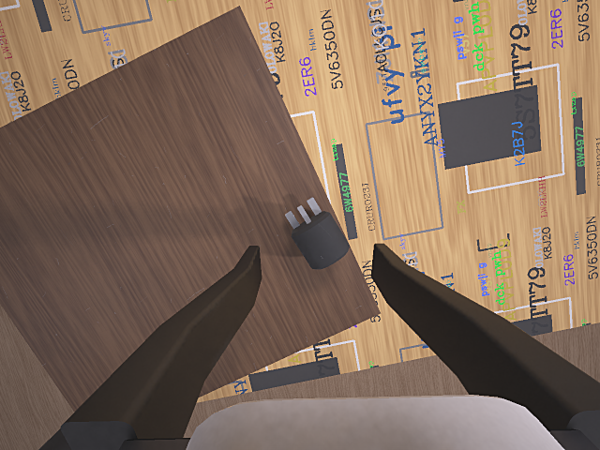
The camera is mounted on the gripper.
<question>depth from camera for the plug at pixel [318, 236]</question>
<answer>I'd say 6.4 in.</answer>
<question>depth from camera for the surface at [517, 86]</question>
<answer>I'd say 7.8 in.</answer>
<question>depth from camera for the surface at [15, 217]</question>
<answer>I'd say 7.8 in.</answer>
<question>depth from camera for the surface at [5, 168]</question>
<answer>I'd say 7.6 in.</answer>
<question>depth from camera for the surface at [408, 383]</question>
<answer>I'd say 43.2 in.</answer>
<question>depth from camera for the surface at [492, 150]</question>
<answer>I'd say 8.0 in.</answer>
